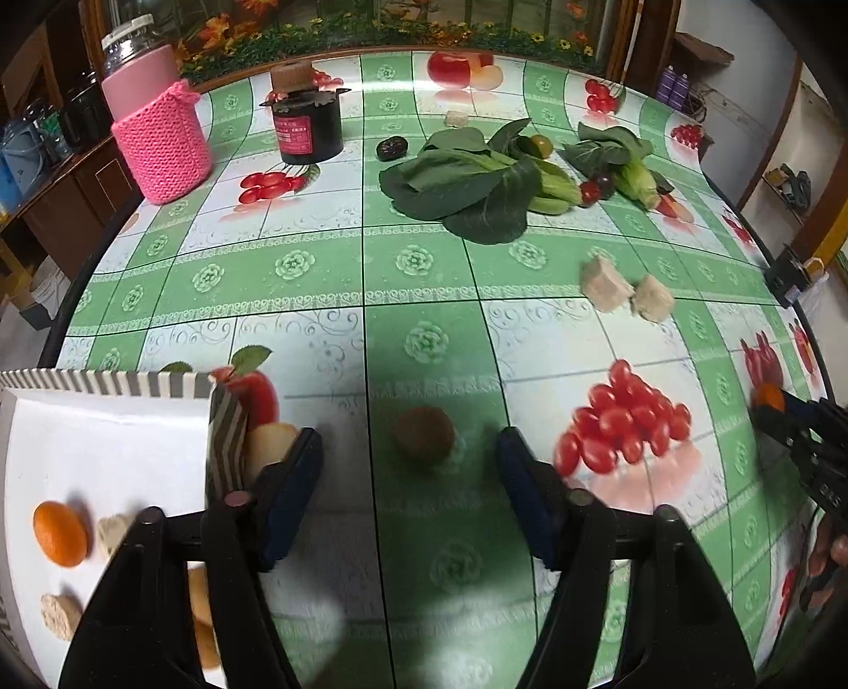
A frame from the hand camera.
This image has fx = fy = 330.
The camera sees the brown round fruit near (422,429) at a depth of 11.2 cm.
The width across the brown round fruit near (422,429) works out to 2.2 cm.
